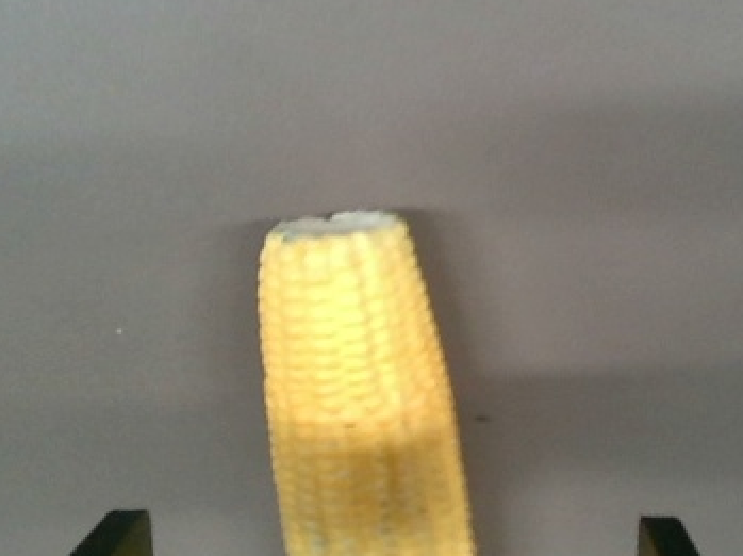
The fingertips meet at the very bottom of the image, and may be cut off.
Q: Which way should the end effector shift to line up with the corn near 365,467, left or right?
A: Looks like left.
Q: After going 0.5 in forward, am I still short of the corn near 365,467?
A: yes
